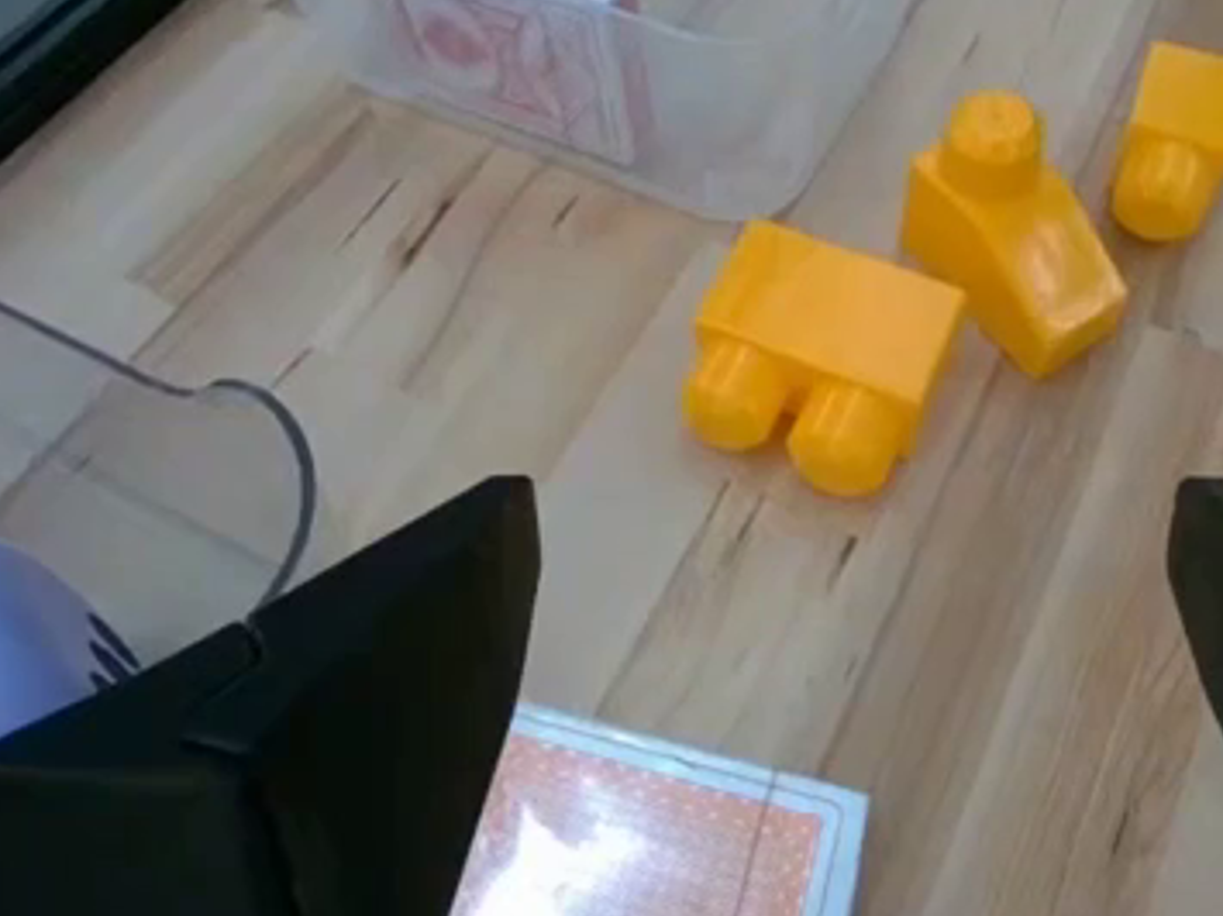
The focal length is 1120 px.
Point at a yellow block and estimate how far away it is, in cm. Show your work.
Pixel: (1000, 232)
Opposite edges: (935, 145), (1113, 328)
Span in the image = sqrt((1113 - 935)**2 + (328 - 145)**2) = 255 px
Actual span ~ 7.1 cm
Distance from the camera = focal length * actual span / span in the image = 1120 * 7.1 / 255 = 31.2 cm
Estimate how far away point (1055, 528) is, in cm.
29.1
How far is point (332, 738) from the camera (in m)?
0.066
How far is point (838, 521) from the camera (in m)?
0.293
